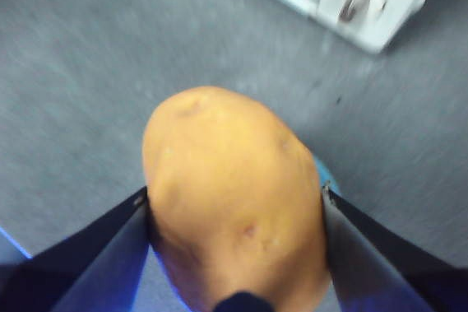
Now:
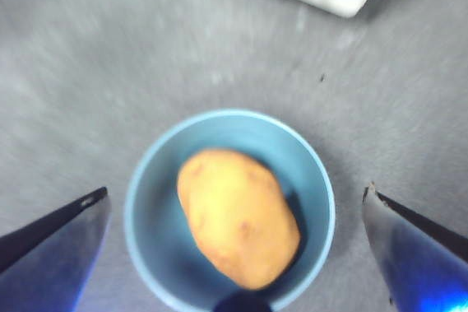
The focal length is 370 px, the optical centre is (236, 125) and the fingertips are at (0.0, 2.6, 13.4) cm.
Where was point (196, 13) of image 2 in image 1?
[229, 21]
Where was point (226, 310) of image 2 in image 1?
[229, 311]
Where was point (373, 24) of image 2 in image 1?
[392, 56]
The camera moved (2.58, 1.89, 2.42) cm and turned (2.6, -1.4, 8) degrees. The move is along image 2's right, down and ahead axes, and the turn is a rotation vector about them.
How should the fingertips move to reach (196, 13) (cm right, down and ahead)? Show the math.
Same point in image 1: (229, 21)
Lens distortion: small
With the camera's turn undone = (229, 21) rotated by (-2.6, 1.4, -8) degrees = (225, 40)
Parallax in x = 225 - 196 = 29 px
Pixels from centre = 225 - 236 = -11 px
Depth = (focal length * move right - pixels from centre * move ahead) / parallax = (370 * 2.58 - (-11) * 2.42) / 29 = (954.6 - (-26.62)) / 29 = 981.22 / 29 = 33.8 cm
Right of the camera = (x - centre x) * depth / focal length = (196 - 236) * 33.8 / 370 = -3.7 cm
Down from the camera = (y - centre y) * depth / focal length = (13 - 125) * 33.8 / 370 = -10.2 cm
From the fingertips = (right, down, depth) - fingertips = (-3.7, -10.2, 33.8) - (0.0, 2.6, 13.4) = (-3.7, -12.8, 20.4) cm
Between the fingers? no
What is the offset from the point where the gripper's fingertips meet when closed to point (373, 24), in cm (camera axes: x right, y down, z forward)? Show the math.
Same point in image 1: (392, 56)
Lens distortion: small
With the camera's turn undone = (392, 56) rotated by (-2.6, 1.4, -8) degrees = (391, 51)
Parallax in y = 51 - 24 = 27 px
Pixels from centre = 51 - 125 = -74 px
Depth = (focal length * move down - pixels from centre * move ahead) / parallax = (370 * 1.89 - (-74) * 2.42) / 27 = (699.3 - (-179.08)) / 27 = 878.38 / 27 = 32.5 cm
Right of the camera: about 11.9 cm
Down from the camera: about -8.8 cm
From the fingertips = (right, down, depth) - fingertips = (11.9, -8.8, 32.5) - (0.0, 2.6, 13.4) = (11.9, -11.4, 19.1) cm
Between the fingers? no
